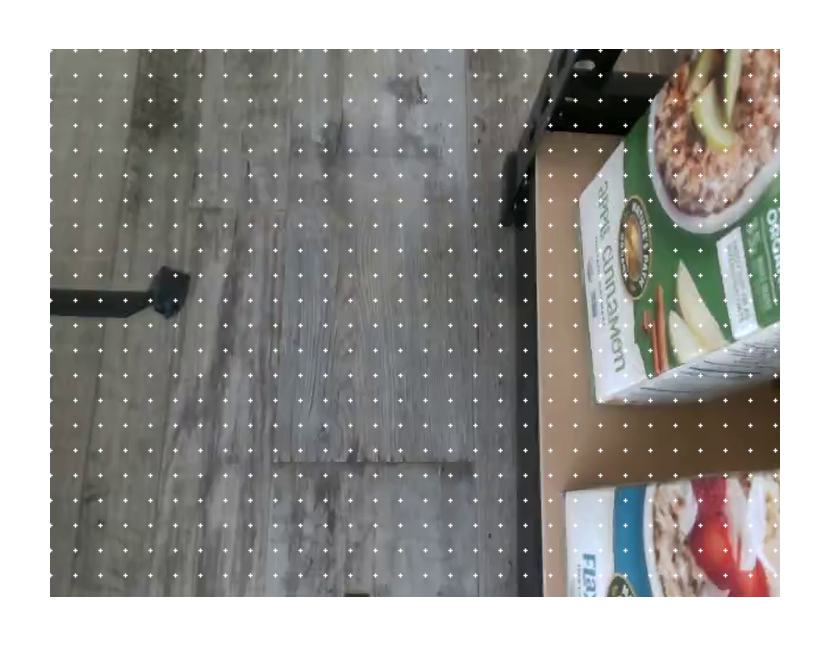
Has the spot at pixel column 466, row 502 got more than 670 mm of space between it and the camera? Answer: No
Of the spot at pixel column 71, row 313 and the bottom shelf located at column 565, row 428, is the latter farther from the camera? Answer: No
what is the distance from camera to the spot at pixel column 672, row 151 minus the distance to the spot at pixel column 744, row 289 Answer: Around 53 mm
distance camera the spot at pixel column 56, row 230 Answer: Around 500 mm
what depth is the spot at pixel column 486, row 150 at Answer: Around 531 mm
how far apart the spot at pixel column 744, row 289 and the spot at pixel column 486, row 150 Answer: Around 314 mm
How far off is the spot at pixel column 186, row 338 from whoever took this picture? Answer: Around 481 mm
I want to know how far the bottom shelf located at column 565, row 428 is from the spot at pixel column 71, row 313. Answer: Around 333 mm
